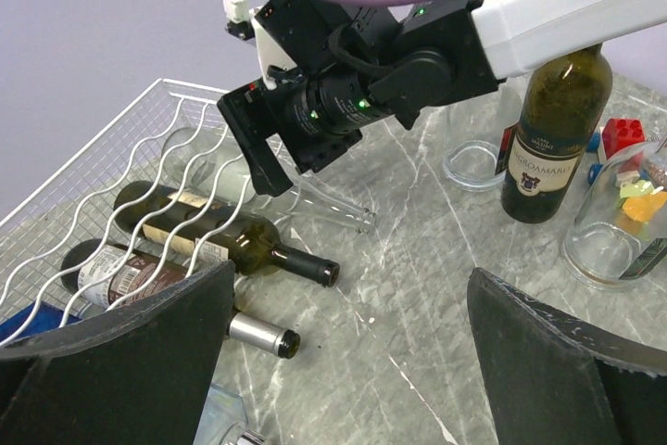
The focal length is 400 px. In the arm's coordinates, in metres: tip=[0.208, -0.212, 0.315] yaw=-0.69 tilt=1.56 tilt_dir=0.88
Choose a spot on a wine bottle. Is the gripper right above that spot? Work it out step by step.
Wine bottle: at (571, 83)
Going straight down, the gripper lands at: (382, 436)
Error right in the picture ≈ 0.181 m
Error up in the picture ≈ 0.243 m
Picture right, in the arm's axes = (cos(yaw), sin(yaw)) = (cos(-0.69), sin(-0.69)) = (0.771, -0.637)
Picture up, in the arm's axes = (-sin(yaw), cos(yaw)) = (0.637, 0.771)
Move = error right · picture right + error up · picture up = 0.181 · (0.771, -0.637) + 0.243 · (0.637, 0.771) = (0.294, 0.072) m
Goal = tip + move = (0.208, -0.212) + (0.294, 0.072) = (0.502, -0.140) m
Distance to move = √(0.294² + 0.072²) = 0.303 m
Lined up (within 0.02 m)? 0.303 ≥ 0.02, so no
